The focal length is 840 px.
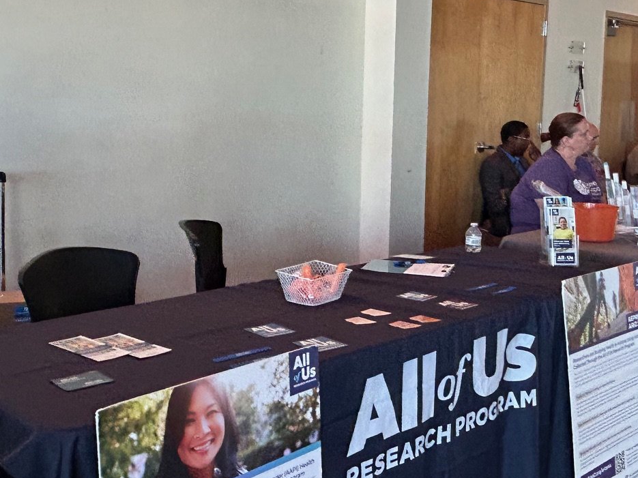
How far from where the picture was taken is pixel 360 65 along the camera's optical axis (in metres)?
4.82

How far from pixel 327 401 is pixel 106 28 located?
237cm

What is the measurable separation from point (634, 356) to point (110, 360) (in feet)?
5.77

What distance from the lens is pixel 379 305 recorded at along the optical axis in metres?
2.34

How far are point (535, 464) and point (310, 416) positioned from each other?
958 millimetres

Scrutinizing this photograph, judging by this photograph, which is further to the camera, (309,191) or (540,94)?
(540,94)

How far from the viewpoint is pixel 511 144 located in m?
5.79

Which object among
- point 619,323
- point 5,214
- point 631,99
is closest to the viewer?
point 619,323

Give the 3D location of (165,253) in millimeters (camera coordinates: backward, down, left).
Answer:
(-3992, 66, 741)

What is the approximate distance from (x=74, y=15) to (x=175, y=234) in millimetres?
1136

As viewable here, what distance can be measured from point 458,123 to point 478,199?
63 cm

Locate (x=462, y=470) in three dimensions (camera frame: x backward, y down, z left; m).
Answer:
(-2.29, 0.61, -0.38)

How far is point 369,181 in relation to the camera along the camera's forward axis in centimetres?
491

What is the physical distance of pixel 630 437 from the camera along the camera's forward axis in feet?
9.22

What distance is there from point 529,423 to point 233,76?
241 cm

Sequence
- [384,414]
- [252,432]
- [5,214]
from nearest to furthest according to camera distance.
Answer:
[252,432] → [384,414] → [5,214]

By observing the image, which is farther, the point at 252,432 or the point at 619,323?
the point at 619,323

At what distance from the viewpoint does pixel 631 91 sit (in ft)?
25.8

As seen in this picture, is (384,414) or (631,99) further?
(631,99)

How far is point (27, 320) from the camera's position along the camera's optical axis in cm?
312

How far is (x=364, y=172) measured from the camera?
194 inches

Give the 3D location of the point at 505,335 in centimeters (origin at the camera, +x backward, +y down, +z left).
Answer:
(-232, 26, -50)

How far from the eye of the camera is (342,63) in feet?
15.5
